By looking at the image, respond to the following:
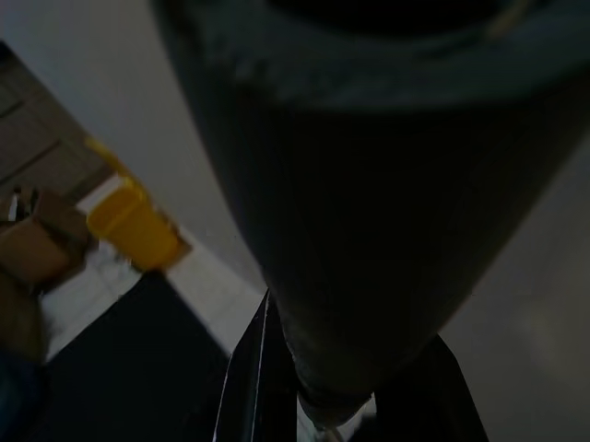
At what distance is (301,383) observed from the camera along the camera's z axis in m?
0.07

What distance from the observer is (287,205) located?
0.05 metres

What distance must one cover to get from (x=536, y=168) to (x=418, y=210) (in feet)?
0.06

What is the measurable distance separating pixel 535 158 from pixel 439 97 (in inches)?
0.61

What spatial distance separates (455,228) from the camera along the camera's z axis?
0.05 m

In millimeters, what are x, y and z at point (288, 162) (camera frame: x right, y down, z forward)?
(-1, -7, 50)

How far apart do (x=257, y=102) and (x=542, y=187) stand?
0.132ft

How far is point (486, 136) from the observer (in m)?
0.04

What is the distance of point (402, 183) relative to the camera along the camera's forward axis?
4.6 centimetres

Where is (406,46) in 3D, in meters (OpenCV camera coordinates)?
(0.014, -0.022, 0.048)

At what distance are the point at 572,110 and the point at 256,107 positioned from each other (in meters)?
0.04

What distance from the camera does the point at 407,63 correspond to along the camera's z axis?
0.155 feet

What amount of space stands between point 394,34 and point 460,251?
0.101 ft

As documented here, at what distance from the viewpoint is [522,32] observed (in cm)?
4.6

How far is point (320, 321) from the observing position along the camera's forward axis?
0.202ft

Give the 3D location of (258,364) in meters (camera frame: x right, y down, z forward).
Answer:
(-0.007, 0.027, 0.066)

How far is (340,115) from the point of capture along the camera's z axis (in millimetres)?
45
